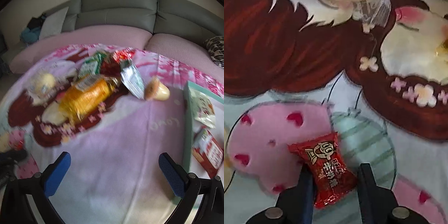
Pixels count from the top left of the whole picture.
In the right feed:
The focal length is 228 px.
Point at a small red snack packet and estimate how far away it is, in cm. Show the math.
Position in the image: (325, 169)
Endpoints: (312, 139), (337, 201)
Size in pixels = √((337 − 312)² + (201 − 139)²) = 67 px
Physical size ≈ 3.5 cm
Depth = focal length × physical size ÷ size in pixels = 228 × 3.5 ÷ 67 = 11.9 cm
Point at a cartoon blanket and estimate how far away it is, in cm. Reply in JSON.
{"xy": [261, 43], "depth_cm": 14.6}
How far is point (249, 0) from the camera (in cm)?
16.0
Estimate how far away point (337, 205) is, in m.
0.113
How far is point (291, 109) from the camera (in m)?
0.132
